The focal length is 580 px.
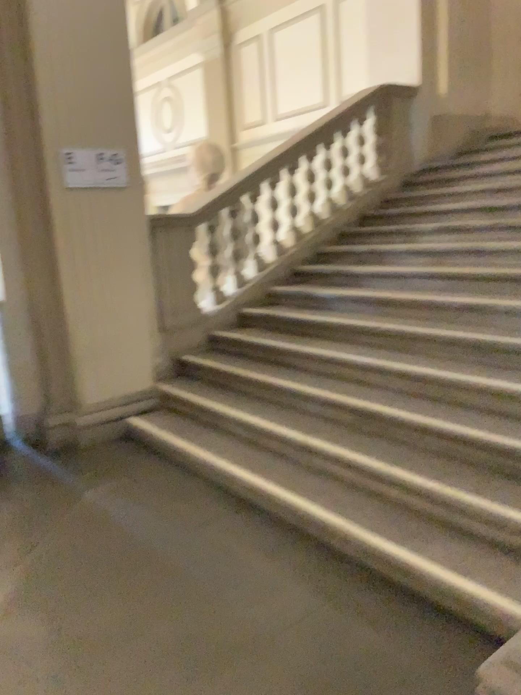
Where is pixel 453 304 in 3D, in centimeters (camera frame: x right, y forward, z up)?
(120, 366, 26)

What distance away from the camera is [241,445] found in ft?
11.4

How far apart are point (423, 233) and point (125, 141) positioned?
2.49 metres

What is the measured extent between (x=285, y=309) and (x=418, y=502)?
2468mm

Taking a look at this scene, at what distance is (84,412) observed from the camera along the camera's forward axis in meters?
4.06

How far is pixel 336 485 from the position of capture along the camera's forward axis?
2.85 metres

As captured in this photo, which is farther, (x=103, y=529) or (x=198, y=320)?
(x=198, y=320)

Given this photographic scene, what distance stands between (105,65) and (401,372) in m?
2.74

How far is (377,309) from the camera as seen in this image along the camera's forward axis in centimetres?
403

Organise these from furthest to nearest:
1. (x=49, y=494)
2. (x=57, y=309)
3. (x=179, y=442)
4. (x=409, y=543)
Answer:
(x=57, y=309) → (x=179, y=442) → (x=49, y=494) → (x=409, y=543)

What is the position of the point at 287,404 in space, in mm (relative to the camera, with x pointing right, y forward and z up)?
(160, 3564, -361)

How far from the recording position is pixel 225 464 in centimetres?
317

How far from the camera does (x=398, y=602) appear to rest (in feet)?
7.07

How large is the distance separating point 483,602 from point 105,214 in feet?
10.5

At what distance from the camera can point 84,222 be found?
3842mm

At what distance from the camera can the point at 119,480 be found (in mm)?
3379

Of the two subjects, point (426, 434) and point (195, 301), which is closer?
point (426, 434)

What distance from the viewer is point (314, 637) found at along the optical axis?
1997 millimetres

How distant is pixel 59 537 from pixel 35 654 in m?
0.80

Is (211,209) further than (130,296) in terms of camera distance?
Yes

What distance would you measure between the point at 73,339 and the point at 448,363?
95.1 inches

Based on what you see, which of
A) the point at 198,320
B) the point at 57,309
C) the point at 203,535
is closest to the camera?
the point at 203,535

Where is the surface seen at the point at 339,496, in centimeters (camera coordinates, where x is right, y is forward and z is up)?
(36, 274, -71)
